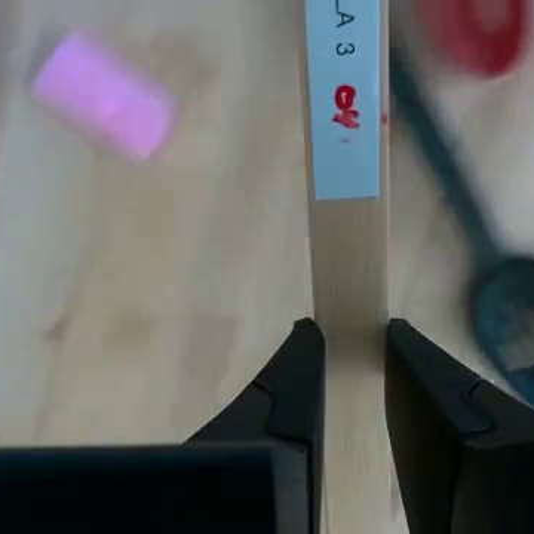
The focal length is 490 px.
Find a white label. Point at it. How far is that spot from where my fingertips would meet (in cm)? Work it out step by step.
Where the fingertips would meet: at (361, 347), depth ≈ 10.9 cm
White label: at (343, 21), depth ≈ 8.2 cm
Ahead = object depth - fingertip depth = 8.2 - 10.9 = -2.7 cm
Right of the fingertips ≈ -0.6 cm
Down from the fingertips ≈ -6.0 cm
Distance = √(ahead² + right² + down²) = √((-2.7)² + (-0.6)² + (-6.0)²) = 6.6 cm
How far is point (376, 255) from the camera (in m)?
0.100
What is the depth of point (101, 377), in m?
0.257
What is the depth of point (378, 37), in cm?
8.3
